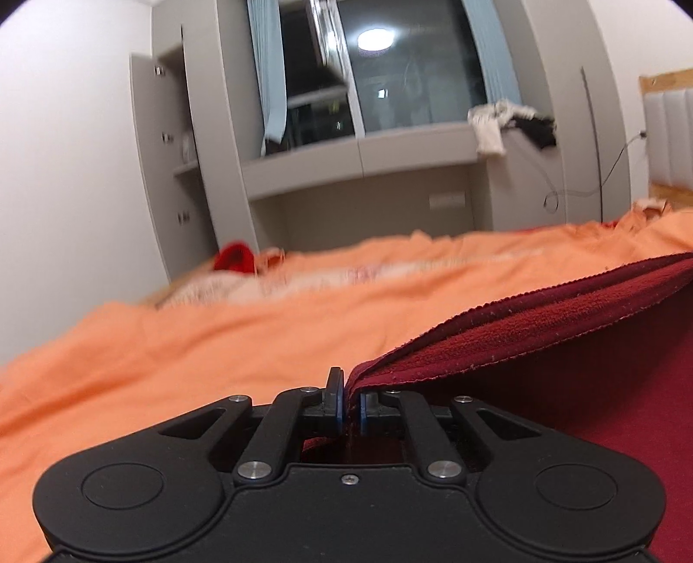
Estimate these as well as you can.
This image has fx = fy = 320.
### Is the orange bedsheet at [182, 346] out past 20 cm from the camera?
yes

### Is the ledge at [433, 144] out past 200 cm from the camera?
no

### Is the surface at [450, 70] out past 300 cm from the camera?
no

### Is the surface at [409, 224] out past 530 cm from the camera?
no

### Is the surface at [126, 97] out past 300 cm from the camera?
no

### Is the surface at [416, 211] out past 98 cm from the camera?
yes

